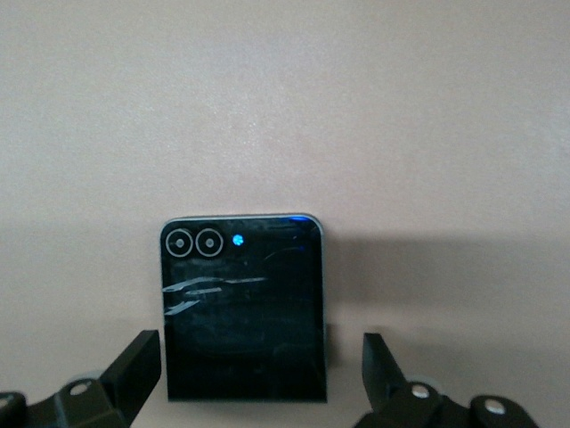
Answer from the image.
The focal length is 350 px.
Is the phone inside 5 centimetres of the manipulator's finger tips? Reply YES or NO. YES
